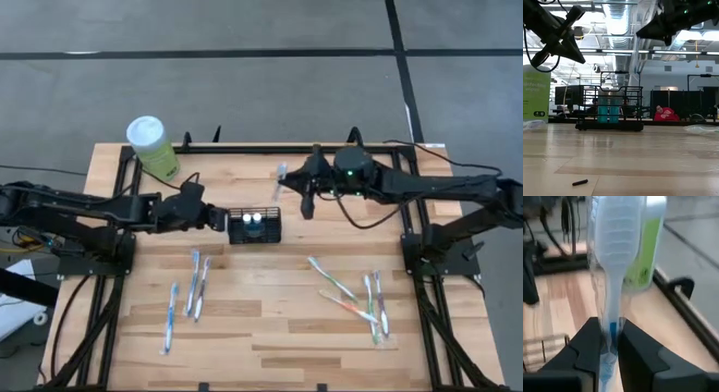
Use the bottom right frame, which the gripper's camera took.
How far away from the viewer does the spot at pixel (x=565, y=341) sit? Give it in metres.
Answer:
0.411 meters
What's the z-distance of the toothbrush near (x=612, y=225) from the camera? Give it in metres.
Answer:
0.084 meters
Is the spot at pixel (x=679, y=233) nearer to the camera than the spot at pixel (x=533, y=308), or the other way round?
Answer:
The spot at pixel (x=533, y=308)
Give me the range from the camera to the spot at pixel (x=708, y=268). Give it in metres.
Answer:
2.451 meters
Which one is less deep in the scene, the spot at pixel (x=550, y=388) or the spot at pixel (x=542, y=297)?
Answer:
The spot at pixel (x=550, y=388)
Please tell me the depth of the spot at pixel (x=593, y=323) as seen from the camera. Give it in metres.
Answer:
0.097 meters
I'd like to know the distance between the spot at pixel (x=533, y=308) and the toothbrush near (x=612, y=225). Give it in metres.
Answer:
0.445 meters
